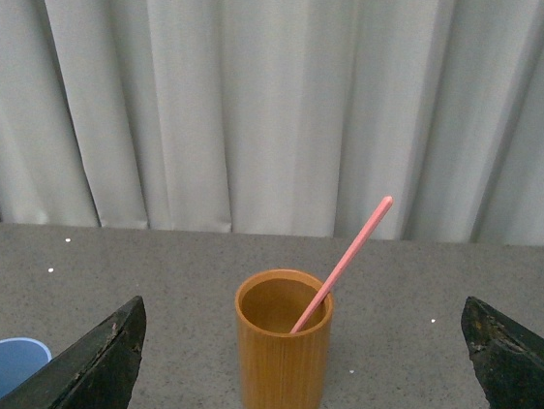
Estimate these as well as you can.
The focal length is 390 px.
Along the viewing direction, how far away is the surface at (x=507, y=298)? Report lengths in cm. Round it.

51 cm.

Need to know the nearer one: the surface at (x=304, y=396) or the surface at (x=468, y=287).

The surface at (x=304, y=396).

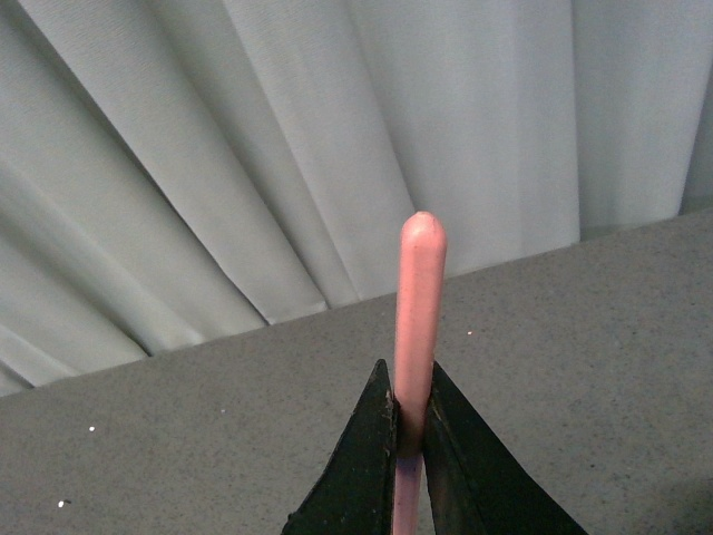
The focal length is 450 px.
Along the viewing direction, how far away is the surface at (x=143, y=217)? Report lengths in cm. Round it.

43 cm.

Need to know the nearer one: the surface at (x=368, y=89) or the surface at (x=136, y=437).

The surface at (x=368, y=89).

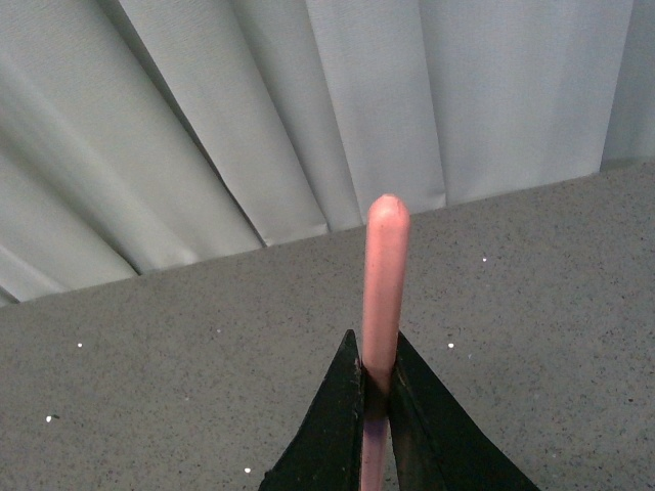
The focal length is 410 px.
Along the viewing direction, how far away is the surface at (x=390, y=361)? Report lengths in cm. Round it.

8 cm.

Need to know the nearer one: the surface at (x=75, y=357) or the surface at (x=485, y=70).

The surface at (x=485, y=70).

